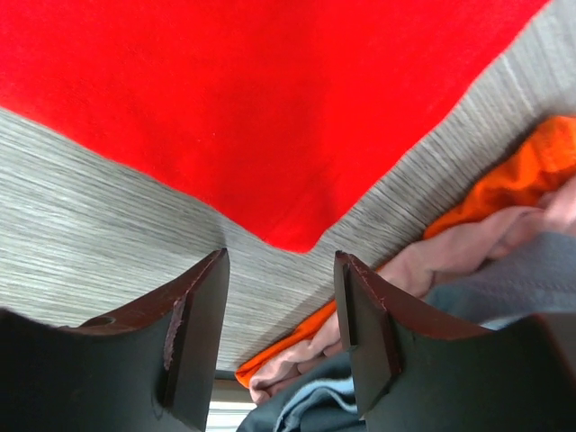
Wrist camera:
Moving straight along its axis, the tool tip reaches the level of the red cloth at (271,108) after 19 mm.
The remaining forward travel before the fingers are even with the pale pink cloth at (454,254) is 11 mm.
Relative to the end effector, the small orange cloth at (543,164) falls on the right.
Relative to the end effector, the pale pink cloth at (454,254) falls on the right.
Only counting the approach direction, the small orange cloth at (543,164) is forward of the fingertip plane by 30 mm.
